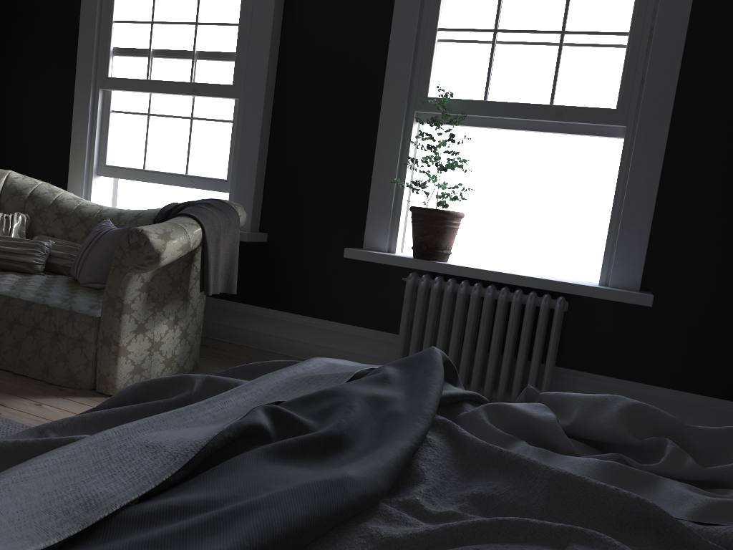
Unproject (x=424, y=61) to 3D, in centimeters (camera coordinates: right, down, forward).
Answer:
(40, -153, 431)

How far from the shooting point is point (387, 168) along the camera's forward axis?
4425 millimetres

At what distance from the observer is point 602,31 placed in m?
3.92

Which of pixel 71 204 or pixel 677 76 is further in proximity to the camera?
pixel 71 204

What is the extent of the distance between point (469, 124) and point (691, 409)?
2303mm

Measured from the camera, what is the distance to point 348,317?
15.6 ft

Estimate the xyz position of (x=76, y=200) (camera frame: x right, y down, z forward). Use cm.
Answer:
(-225, -67, 491)

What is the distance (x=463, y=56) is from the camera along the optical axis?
4.24 m

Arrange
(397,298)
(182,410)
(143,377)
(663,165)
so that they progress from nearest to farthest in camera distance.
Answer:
(182,410) < (143,377) < (663,165) < (397,298)

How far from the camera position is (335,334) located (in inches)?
188

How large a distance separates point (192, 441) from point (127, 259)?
2438 millimetres

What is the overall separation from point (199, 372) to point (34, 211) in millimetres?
1953

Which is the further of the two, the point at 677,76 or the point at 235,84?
the point at 235,84

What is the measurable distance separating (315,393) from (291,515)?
568mm

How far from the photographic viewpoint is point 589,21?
13.0ft

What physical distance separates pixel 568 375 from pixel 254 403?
312 centimetres

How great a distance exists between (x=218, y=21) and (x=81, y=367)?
287cm

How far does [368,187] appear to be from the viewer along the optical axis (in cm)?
463

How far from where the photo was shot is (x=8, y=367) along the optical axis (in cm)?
368

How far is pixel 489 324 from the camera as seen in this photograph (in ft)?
13.5

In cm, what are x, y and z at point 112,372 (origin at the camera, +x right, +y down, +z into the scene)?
(-138, 46, 345)

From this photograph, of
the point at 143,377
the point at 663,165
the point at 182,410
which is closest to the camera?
the point at 182,410

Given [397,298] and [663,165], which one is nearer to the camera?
[663,165]
